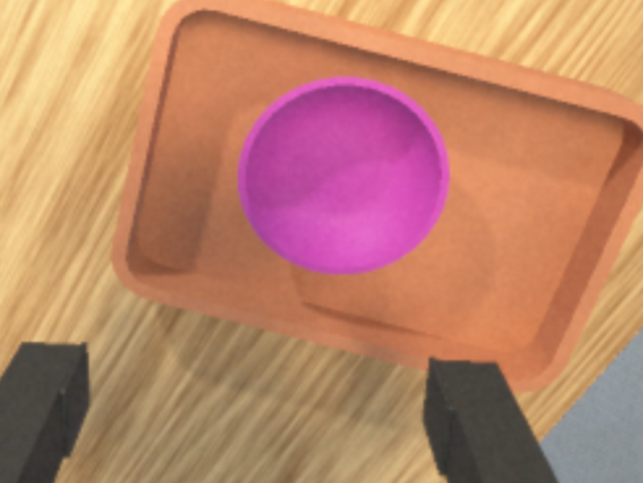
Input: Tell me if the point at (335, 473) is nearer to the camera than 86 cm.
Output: yes
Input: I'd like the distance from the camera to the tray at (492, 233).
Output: About 31.4 cm from the camera.
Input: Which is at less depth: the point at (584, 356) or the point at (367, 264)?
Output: I'd say the point at (367, 264).
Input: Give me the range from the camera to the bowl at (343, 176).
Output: Roughly 29.7 cm from the viewpoint.
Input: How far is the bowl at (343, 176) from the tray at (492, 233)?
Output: I'd say 6.9 cm.
